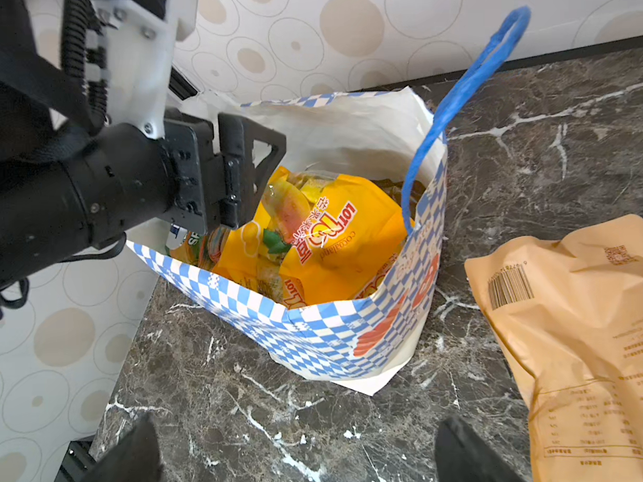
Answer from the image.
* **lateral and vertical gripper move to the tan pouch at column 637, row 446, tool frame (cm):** 24.2 to the right, then 15.0 down
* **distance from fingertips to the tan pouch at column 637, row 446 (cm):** 30.0
